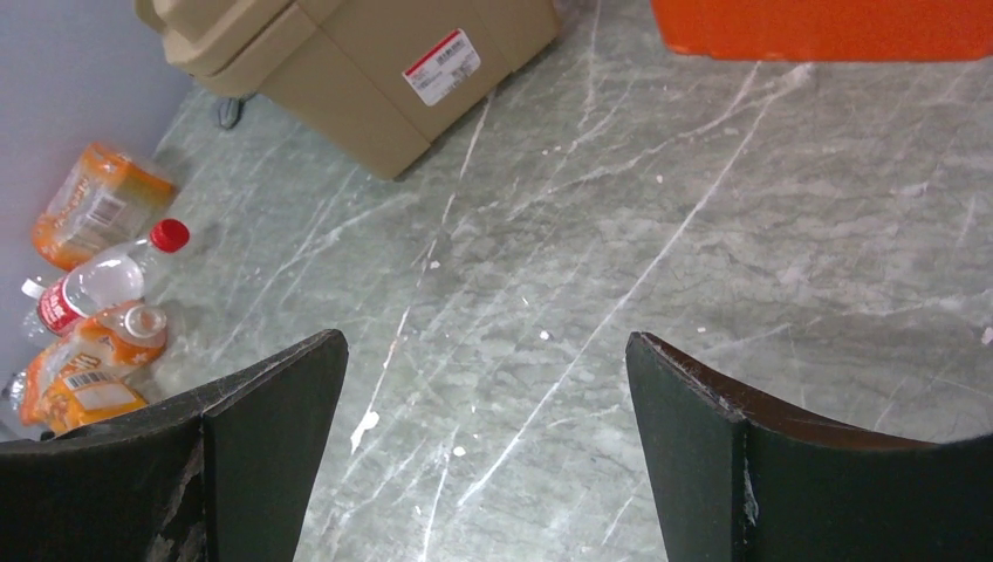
### Estimate the distance between the camera and the tan toolbox @ 377,67. [centimetres] Leave out the unit.
35

### Advance the TCP 20cm along its approach direction: would it remain short of the white sticker @ 443,69?
Yes

### what's the side-to-side gap from the fingers to the tan toolbox @ 377,67
[centimetres] Leave out the unit. Positive means left.
+8

### Should you shift left or right to be lined up with the white sticker @ 443,69?
left

